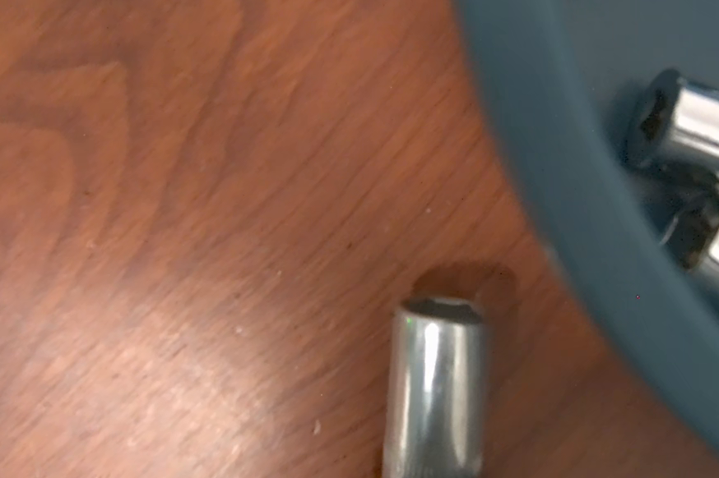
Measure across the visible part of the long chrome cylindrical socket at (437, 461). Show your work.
Physical size ≈ 1.5 cm
Opposite edges: (383, 457), (480, 465)
Size in the image = √((480 − 383)² + (465 − 457)²) = 97 px
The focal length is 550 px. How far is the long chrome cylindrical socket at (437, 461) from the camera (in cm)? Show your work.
Distance = focal length × physical size ÷ size in the image = 550 × 1.5 ÷ 97 = 8.5 cm
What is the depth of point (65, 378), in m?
0.098
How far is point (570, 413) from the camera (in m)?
0.103
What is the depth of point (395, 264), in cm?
9.9
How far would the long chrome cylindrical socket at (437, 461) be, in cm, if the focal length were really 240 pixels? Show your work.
Distance = focal length × physical size ÷ size in the image = 240 × 1.5 ÷ 97 = 3.7 cm
